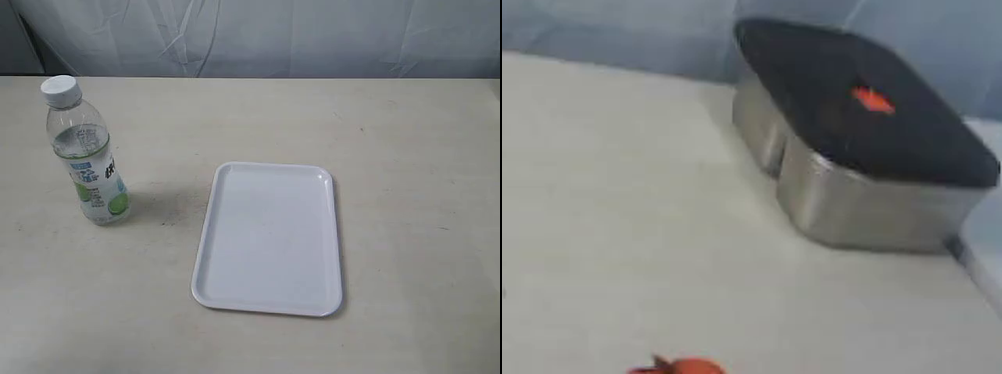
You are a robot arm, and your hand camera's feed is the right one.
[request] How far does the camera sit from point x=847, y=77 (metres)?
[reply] approximately 0.600 metres
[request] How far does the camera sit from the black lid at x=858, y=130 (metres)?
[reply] approximately 0.522 metres
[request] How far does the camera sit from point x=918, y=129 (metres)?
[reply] approximately 0.552 metres
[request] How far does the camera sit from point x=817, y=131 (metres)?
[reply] approximately 0.508 metres
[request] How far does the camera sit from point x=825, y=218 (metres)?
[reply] approximately 0.514 metres
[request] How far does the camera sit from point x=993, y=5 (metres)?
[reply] approximately 0.802 metres
